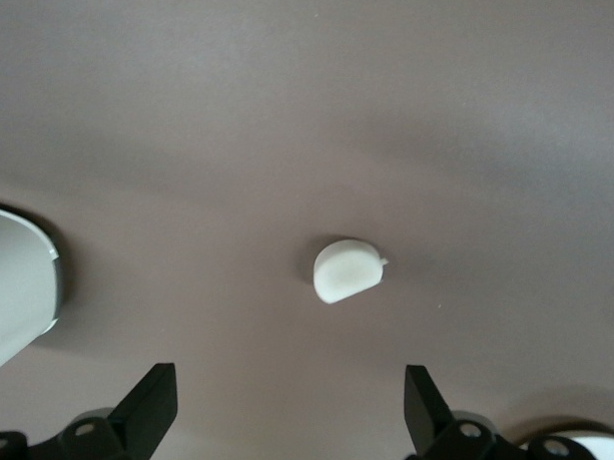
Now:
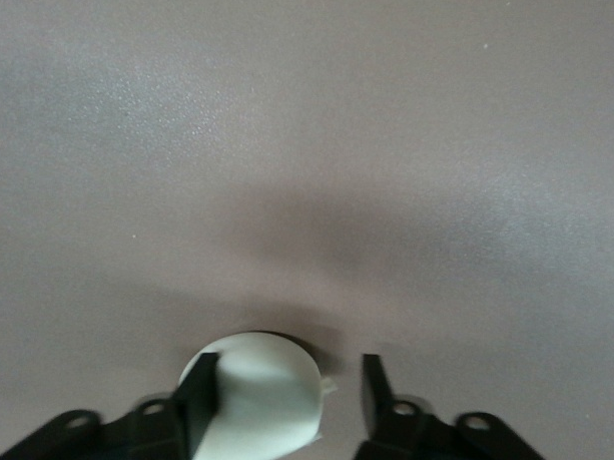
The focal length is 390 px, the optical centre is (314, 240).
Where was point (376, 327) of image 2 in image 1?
[406, 238]
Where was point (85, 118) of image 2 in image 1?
[276, 146]
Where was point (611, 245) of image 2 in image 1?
[524, 198]
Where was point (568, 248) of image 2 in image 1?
[502, 200]
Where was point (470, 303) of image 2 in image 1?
[452, 226]
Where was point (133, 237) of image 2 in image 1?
[296, 198]
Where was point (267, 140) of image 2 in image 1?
[357, 153]
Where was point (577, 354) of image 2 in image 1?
[506, 251]
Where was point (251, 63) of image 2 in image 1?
[351, 119]
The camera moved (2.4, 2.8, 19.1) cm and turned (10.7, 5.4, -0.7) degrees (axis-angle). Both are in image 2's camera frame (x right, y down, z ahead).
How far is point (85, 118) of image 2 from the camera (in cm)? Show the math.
In image 1: (276, 146)
Lens distortion: small
Without the rotation = (276, 146) rotated by (-10.7, -5.4, 0.7) degrees = (241, 219)
Shift in x = 241 − 85 = 156 px
Pixels from centre = 241 − 314 = -73 px
Depth = (focal length × move right − pixels from centre × move ahead) ÷ shift = (390 × 2.4 − (-73) × 19.1) ÷ 156 = (936 − (-1394.3)) ÷ 156 = 2330.3 ÷ 156 = 14.9 cm
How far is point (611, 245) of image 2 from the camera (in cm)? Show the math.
In image 1: (524, 198)
Lens distortion: small
Without the rotation = (524, 198) rotated by (-10.7, -5.4, 0.7) degrees = (478, 274)
Shift in x = 478 − 611 = -133 px
Pixels from centre = 478 − 314 = 164 px
Depth = (focal length × move right − pixels from centre × move ahead) ÷ shift = (390 × 2.4 − 164 × 19.1) ÷ (-133) = (936 − 3132.4) ÷ (-133) = -2196.4 ÷ (-133) = 16.5 cm
